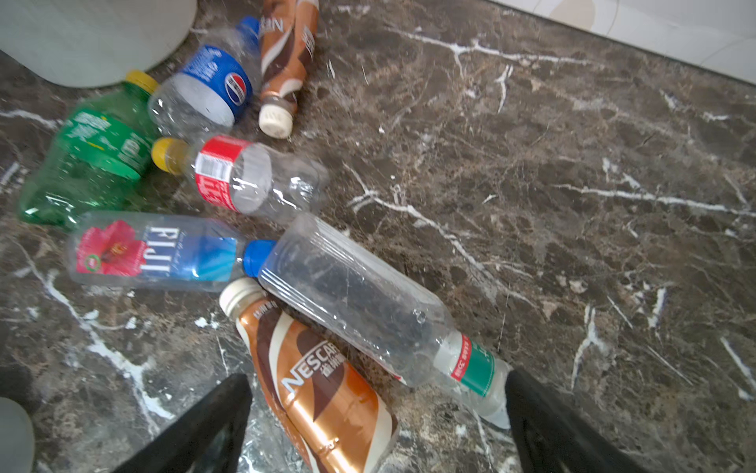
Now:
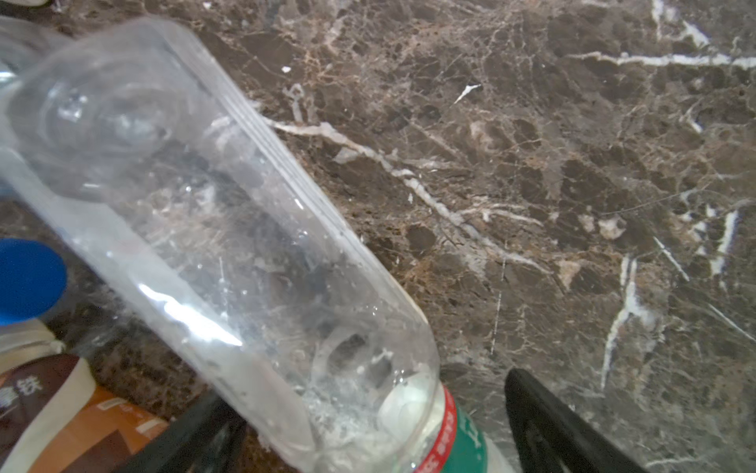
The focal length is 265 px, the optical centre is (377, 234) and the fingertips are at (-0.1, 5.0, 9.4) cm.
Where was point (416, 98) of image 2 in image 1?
[460, 198]
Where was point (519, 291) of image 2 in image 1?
[517, 315]
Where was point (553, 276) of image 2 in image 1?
[538, 309]
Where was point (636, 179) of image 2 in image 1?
[594, 259]
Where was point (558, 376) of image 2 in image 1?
[541, 374]
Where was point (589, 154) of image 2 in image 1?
[563, 241]
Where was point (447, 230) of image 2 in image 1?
[474, 272]
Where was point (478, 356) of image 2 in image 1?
[489, 350]
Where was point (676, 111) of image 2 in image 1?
[620, 222]
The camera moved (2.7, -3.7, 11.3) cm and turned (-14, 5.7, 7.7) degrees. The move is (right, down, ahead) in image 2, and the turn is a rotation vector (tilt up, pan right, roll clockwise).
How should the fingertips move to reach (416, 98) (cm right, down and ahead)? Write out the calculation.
Same point in image 1: (460, 198)
Lens distortion: small, but non-square pixels can throw off triangulation
Depth ≈ 14.9 cm
Right of the camera ≈ 2.2 cm
Down from the camera ≈ -7.1 cm
From the fingertips = (right, down, depth) - fingertips = (2.2, -7.1, 14.9) - (-0.1, 5.0, 9.4) = (2.3, -12.1, 5.5) cm
Between the fingers? no
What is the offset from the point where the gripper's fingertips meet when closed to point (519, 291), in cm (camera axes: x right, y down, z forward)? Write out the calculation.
Same point in image 1: (517, 315)
Lens distortion: small
Corrected for the turn = (517, 315) rotated by (14, -5.7, -7.7) degrees = (485, 230)
Disparity in y = 230 - 291 = -61 px
Pixels from centre = 230 - 234 = -4 px
Depth = (focal length * move down - pixels from centre * move ahead) / disparity = (265 * (-3.7) - (-4) * 11.3) / (-61) = (-980.5 - (-45.2)) / (-61) = -935.3 / (-61) = 15.3 cm
Right of the camera ≈ 8.2 cm
Down from the camera ≈ 3.1 cm
From the fingertips = (right, down, depth) - fingertips = (8.2, 3.1, 15.3) - (-0.1, 5.0, 9.4) = (8.3, -1.9, 5.9) cm
Between the fingers? no
